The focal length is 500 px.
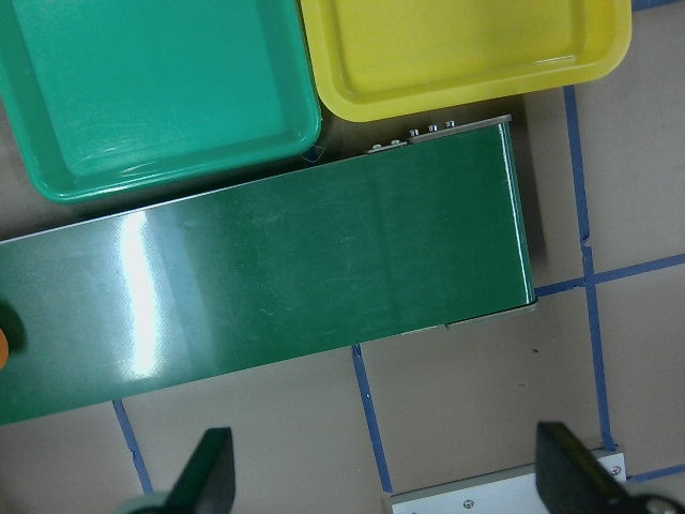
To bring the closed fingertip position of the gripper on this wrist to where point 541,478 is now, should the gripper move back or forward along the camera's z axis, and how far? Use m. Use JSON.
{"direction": "back", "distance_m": 0.018}

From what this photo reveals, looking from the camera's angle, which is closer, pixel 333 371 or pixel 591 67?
pixel 591 67

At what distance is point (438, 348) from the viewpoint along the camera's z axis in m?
0.494

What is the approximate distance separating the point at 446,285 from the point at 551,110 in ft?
0.622

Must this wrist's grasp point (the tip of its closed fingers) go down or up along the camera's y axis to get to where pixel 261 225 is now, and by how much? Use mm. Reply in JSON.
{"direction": "up", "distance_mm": 82}

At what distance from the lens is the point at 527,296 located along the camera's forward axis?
410 mm

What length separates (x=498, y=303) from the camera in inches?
16.11

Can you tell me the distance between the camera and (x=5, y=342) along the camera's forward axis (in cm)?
40.0

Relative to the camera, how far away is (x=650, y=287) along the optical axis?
490mm

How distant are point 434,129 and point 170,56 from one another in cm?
23.1

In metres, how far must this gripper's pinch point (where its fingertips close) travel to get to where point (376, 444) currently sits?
0.382

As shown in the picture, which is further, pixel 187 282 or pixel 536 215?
pixel 536 215

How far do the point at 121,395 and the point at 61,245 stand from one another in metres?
0.132

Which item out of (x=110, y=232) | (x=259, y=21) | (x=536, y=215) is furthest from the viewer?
(x=536, y=215)

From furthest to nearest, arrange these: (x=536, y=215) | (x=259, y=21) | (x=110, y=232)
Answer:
(x=536, y=215) → (x=259, y=21) → (x=110, y=232)

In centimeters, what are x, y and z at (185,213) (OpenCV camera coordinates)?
(-12.3, -3.4, 38.6)

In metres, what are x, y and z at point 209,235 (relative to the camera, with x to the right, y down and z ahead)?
(-0.106, -0.017, 0.390)

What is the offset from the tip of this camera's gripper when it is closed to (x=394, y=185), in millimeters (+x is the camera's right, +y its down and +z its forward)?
(27, -113, 227)

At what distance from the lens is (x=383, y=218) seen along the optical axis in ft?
1.288

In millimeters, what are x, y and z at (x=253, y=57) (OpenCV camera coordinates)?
(-78, -170, 425)

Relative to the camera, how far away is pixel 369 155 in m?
0.381

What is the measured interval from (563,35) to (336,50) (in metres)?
0.197

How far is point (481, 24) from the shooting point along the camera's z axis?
42.5 centimetres

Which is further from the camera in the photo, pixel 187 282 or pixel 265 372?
pixel 265 372

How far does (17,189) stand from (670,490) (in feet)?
2.413

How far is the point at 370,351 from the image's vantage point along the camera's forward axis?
49.2 centimetres

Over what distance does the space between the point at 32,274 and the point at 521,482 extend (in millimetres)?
505
